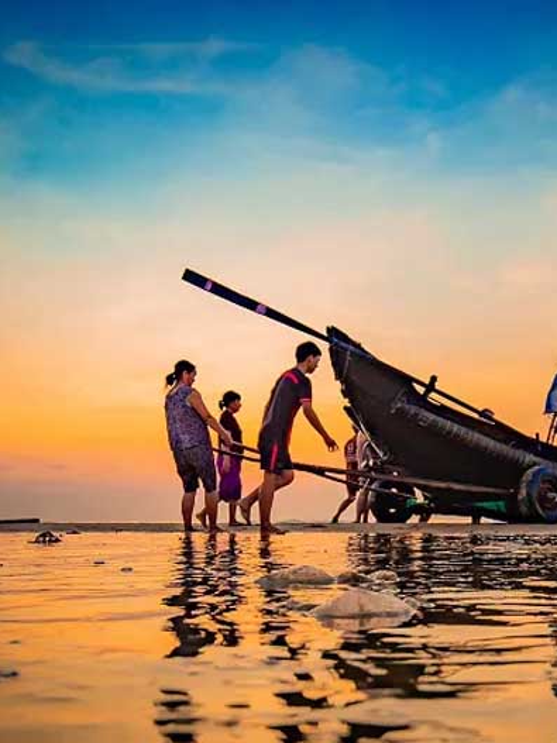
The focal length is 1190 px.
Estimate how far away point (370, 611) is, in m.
4.467
